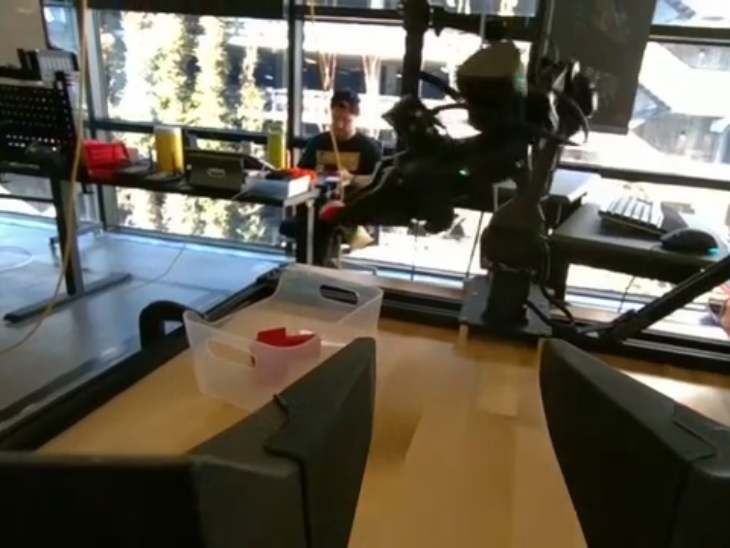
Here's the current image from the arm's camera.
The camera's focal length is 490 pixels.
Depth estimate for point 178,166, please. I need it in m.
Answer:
2.33 metres.
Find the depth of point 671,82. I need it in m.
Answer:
2.82 metres.
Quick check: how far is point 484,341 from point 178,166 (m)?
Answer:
2.03 metres.
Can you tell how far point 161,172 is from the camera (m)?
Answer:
2.28 metres.
